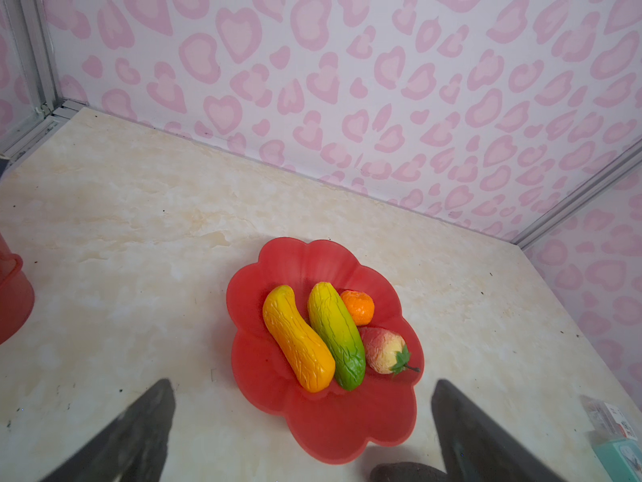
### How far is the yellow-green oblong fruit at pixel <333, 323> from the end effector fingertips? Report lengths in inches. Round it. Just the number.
10

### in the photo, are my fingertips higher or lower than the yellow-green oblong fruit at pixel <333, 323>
lower

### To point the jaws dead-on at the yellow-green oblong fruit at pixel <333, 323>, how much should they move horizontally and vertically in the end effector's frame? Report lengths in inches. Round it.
2 right, then 6 down

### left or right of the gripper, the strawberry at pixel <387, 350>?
right

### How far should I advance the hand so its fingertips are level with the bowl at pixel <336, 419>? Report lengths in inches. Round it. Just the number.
4

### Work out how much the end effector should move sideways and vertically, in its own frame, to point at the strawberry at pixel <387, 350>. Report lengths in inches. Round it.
4 right, then 6 down

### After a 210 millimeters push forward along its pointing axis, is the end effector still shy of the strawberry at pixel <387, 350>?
no

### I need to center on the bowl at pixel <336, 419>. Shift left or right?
right

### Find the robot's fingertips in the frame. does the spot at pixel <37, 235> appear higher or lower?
higher

